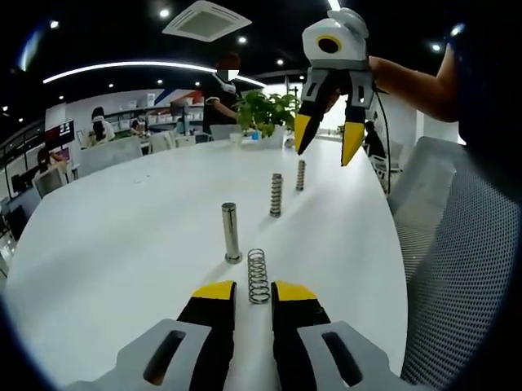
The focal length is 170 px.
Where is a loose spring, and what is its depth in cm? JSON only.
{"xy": [257, 275], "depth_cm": 14.3}
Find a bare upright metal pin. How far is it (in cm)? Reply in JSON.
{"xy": [229, 233], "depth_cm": 14.3}
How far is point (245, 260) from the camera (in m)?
0.16
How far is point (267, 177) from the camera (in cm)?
41.5
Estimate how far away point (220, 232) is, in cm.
20.4
